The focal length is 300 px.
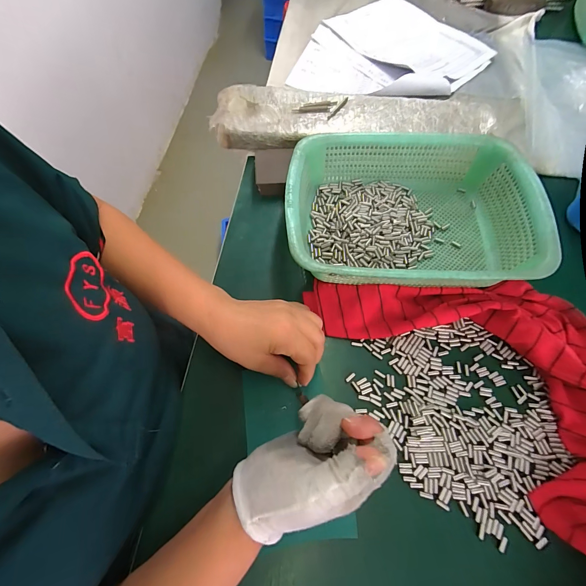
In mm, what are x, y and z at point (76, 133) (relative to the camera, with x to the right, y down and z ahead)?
(-924, -683, 1295)

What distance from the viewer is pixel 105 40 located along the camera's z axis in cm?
111.8

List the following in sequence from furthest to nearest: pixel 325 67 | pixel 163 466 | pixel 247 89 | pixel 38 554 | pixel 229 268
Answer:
pixel 325 67
pixel 247 89
pixel 229 268
pixel 163 466
pixel 38 554

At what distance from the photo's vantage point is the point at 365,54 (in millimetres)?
606

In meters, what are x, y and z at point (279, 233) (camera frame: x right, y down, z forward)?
(-0.019, -0.085, 0.432)

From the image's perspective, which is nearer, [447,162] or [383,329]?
[383,329]

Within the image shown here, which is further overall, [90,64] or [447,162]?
[90,64]

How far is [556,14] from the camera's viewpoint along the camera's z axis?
0.682 m

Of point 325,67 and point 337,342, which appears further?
point 325,67

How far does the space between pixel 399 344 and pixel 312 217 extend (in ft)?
0.690

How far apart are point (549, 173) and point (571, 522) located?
476mm

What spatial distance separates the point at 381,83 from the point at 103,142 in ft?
4.405

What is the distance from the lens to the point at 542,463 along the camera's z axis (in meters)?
0.315

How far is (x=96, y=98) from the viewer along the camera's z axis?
1243 mm

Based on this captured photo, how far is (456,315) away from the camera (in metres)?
0.352

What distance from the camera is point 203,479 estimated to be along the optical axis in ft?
1.011

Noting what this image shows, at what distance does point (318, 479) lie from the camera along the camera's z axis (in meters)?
0.193

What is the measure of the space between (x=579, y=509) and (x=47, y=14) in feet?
5.473

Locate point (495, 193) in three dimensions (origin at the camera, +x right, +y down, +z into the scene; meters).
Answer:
(0.277, -0.136, 0.415)

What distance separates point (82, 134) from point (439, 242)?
1.552 meters

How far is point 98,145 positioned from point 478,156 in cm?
158.1

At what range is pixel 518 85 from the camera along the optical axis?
1.868ft

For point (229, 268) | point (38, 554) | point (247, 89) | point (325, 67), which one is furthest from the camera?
point (325, 67)
